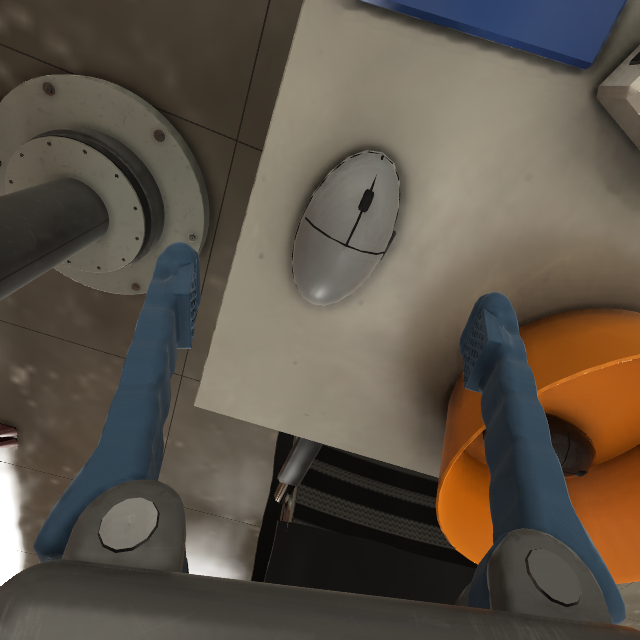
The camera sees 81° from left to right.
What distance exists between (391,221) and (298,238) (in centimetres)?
6.1

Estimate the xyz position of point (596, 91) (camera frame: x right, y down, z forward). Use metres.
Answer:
(0.158, -0.130, 0.213)

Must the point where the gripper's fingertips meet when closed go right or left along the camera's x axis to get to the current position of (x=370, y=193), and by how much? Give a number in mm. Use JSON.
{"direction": "right", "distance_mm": 22}

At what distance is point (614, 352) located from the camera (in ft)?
0.68

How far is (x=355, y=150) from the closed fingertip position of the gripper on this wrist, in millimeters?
113

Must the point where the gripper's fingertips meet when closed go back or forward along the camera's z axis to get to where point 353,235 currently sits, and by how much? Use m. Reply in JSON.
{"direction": "forward", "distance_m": 0.051}

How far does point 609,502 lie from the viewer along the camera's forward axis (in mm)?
354

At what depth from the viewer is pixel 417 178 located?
0.24 meters

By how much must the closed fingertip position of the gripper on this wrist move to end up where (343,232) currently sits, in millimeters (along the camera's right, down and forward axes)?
(7, -42, 50)

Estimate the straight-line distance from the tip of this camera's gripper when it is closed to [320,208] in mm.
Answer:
80

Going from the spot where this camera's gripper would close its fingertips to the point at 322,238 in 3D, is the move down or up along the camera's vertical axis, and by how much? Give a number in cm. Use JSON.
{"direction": "up", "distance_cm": 4.0}

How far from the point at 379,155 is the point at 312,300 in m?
0.10

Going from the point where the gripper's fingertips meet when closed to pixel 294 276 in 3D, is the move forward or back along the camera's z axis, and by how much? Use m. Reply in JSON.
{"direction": "forward", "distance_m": 0.089}

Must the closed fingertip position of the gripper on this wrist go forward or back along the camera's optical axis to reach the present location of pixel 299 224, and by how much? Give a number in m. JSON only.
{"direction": "forward", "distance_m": 0.076}

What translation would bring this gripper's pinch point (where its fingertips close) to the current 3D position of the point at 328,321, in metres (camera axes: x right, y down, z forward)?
(-0.001, 0.012, 0.126)

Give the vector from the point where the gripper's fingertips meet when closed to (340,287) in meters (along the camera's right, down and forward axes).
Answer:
(0.006, -0.011, 0.075)

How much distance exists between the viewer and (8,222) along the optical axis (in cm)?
63.0

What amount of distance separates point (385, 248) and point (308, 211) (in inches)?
2.23

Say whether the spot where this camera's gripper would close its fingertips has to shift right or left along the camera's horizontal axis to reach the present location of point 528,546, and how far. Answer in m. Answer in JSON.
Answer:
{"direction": "right", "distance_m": 0.033}

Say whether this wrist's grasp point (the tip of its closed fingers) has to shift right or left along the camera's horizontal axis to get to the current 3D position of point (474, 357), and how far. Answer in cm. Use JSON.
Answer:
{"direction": "right", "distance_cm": 5.4}
